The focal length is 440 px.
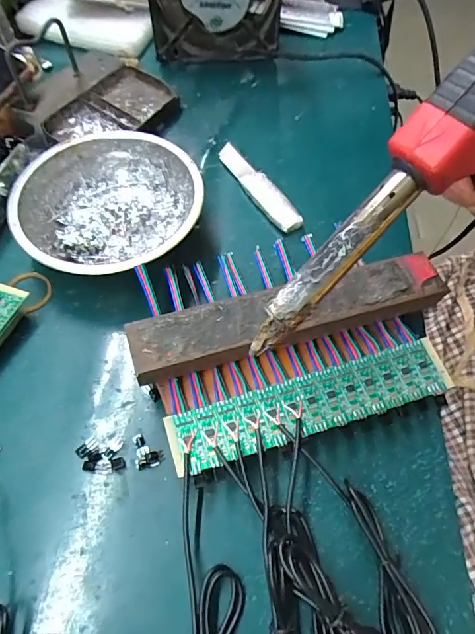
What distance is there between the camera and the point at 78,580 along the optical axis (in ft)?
0.708

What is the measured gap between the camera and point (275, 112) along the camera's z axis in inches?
15.72

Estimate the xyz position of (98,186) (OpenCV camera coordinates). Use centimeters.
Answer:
(-11.0, -10.3, 34.5)

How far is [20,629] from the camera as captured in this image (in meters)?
0.206

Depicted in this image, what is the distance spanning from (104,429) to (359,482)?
148 millimetres

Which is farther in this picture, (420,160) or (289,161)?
(289,161)

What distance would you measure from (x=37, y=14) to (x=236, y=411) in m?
0.492

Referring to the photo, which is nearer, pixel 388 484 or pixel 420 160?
pixel 420 160

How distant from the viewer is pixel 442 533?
23.0 cm

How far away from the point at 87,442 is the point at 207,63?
385 mm

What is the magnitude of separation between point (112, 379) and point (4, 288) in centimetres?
9.6

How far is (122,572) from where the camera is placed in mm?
219

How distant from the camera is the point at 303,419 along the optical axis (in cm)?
24.2

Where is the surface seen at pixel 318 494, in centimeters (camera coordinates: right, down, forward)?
(4.4, 9.6, 23.9)

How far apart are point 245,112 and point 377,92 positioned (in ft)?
0.411

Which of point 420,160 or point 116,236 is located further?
point 116,236

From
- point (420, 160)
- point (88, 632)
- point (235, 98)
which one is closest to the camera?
point (420, 160)

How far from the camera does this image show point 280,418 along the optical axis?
0.242 m

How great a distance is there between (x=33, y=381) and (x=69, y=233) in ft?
0.363

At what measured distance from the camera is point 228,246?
0.322m

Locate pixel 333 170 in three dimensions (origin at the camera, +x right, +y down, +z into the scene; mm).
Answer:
(80, -121, 365)

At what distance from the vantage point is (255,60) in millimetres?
435

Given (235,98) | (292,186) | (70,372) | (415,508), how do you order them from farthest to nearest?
(235,98)
(292,186)
(70,372)
(415,508)
